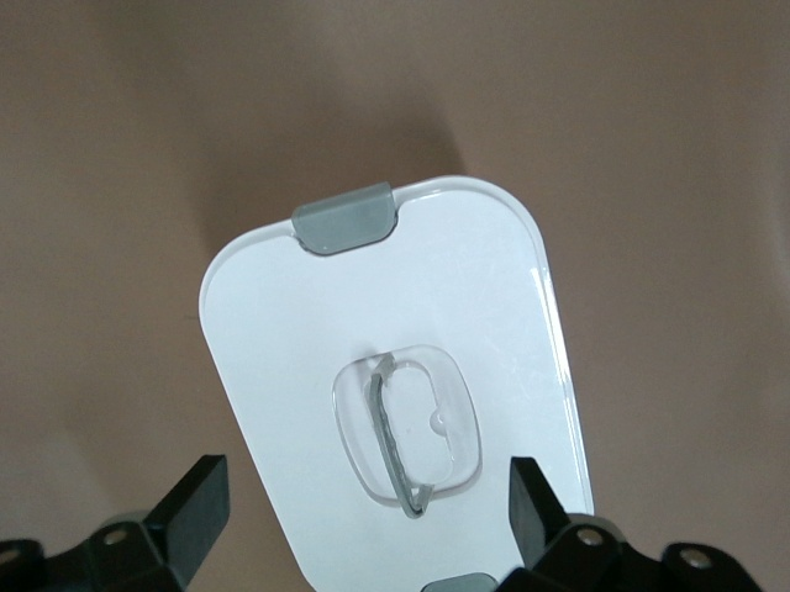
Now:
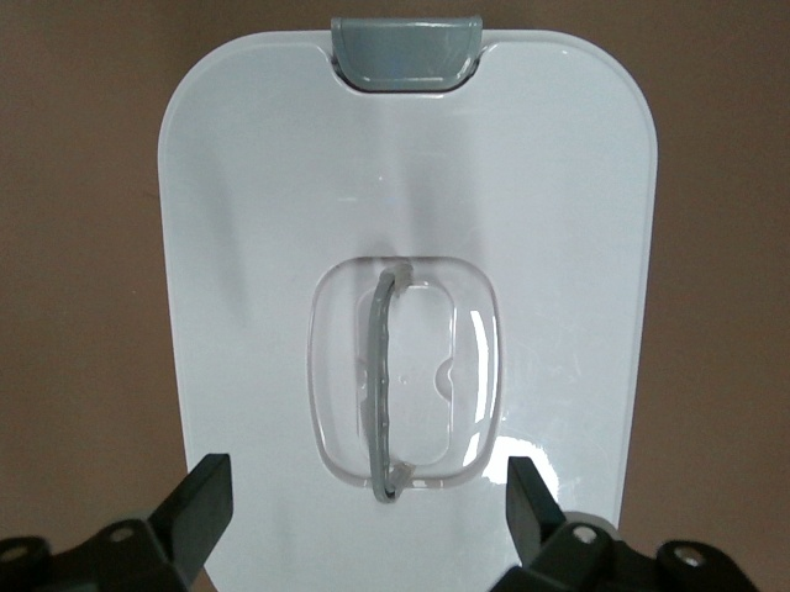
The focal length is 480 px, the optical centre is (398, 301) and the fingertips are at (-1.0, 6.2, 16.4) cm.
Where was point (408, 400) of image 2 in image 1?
[415, 443]
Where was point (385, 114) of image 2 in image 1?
[344, 265]
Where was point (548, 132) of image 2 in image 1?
[458, 247]
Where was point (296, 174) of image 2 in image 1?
[297, 318]
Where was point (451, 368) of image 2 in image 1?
[439, 414]
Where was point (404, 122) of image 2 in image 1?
[359, 267]
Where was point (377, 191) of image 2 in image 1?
[353, 316]
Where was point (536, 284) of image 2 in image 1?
[481, 346]
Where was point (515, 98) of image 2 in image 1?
[428, 232]
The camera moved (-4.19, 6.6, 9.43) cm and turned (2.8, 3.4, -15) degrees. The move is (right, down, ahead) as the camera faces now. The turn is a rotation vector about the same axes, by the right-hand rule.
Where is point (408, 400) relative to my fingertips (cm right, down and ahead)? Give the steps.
In image 1: (415, 443)
Lens distortion: small
Corrected for the turn = (415, 443) rotated by (-2.8, -3.4, 15) degrees = (346, 465)
Parallax in y = 465 - 400 = 65 px
Pixels from centre = 465 - 301 = 164 px
Depth = (focal length * move down - pixels from centre * move ahead) / parallax = (480 * 6.6 - 164 * 9.43) / 65 = (3168 - 1546.52) / 65 = 1621.48 / 65 = 24.9 cm
Right of the camera = (x - centre x) * depth / focal length = (408 - 398) * 24.9 / 480 = 0.5 cm
Down from the camera = (y - centre y) * depth / focal length = (400 - 301) * 24.9 / 480 = 5.1 cm
Offset = (right, down, depth) - fingertips = (0.5, 5.1, 24.9) - (-1.0, 6.2, 16.4) = (1.5, -1.1, 8.5) cm
Would the fingertips close on that exact spot? no
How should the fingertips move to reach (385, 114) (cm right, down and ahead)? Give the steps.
In image 1: (344, 265)
Lens distortion: small
Corrected for the turn = (344, 265) rotated by (-2.8, -3.4, 15) degrees = (324, 272)
Parallax in y = 272 - 114 = 158 px
Pixels from centre = 272 - 301 = -29 px
Depth = (focal length * move down - pixels from centre * move ahead) / parallax = (480 * 6.6 - (-29) * 9.43) / 158 = (3168 - (-273.47)) / 158 = 3441.47 / 158 = 21.8 cm
Right of the camera = (x - centre x) * depth / focal length = (385 - 398) * 21.8 / 480 = -0.6 cm
Down from the camera = (y - centre y) * depth / focal length = (114 - 301) * 21.8 / 480 = -8.5 cm
Offset = (right, down, depth) - fingertips = (-0.6, -8.5, 21.8) - (-1.0, 6.2, 16.4) = (0.4, -14.7, 5.4) cm
Would the fingertips close on that exact spot? no
